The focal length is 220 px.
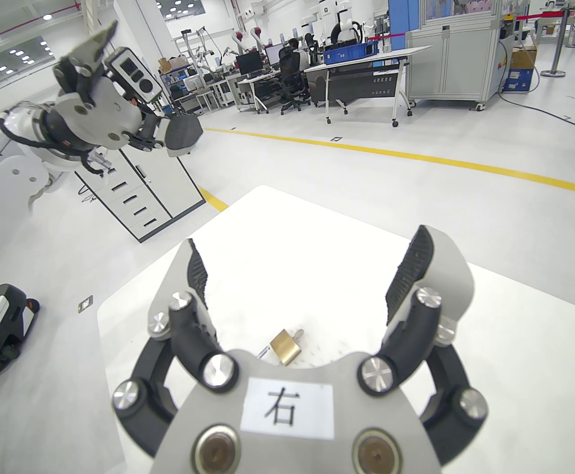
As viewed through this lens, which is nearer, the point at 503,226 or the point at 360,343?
the point at 360,343

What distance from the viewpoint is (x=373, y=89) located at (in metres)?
2.544

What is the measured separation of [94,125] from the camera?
214 mm

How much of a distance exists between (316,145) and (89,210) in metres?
3.590

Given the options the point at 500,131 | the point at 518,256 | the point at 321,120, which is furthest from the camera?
the point at 321,120

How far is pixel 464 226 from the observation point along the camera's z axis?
123.1 cm

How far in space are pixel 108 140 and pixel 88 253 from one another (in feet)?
9.648

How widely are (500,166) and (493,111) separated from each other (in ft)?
3.680

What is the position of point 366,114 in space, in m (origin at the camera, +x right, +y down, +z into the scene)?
(1.068, -1.592, 2.995)

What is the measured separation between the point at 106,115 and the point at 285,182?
6.706 ft

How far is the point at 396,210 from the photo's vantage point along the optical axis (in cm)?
148.7

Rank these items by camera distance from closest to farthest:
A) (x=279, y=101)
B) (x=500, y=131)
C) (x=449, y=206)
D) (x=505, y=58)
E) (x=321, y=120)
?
(x=449, y=206) → (x=500, y=131) → (x=505, y=58) → (x=321, y=120) → (x=279, y=101)

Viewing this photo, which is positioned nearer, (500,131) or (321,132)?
(500,131)

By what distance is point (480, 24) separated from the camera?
178.6 centimetres

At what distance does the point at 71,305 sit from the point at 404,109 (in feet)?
13.955

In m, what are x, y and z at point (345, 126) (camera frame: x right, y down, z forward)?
(0.736, -1.352, 2.880)

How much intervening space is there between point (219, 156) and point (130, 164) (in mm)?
1815

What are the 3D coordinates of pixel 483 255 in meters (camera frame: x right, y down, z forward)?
(1.000, 0.153, 1.071)

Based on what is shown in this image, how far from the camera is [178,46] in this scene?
535.0 centimetres

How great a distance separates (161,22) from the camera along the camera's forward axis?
15.440 ft

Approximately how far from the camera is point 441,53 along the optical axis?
2183mm

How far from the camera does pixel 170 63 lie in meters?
4.941

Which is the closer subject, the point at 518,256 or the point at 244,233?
the point at 244,233
